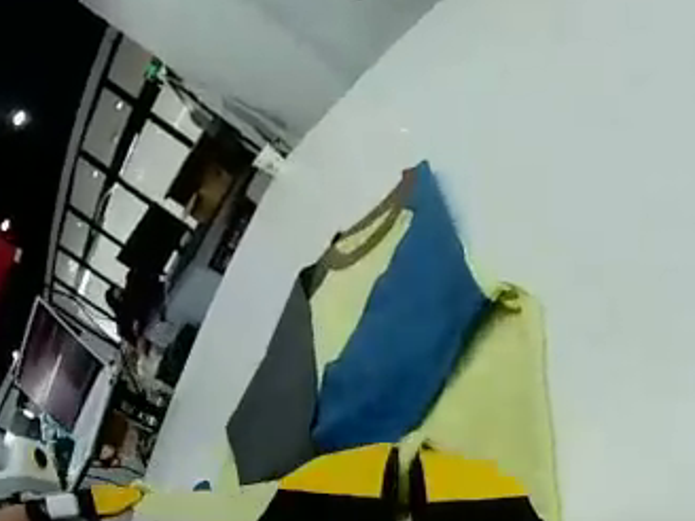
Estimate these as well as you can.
* **depth of pixel 429,121:** 49.9cm
* **closer to viewer pixel 666,424 vs pixel 73,399:** pixel 666,424
* **depth reading for pixel 424,405:** 23.8cm
* **pixel 687,327 distance from lens:** 13.6cm
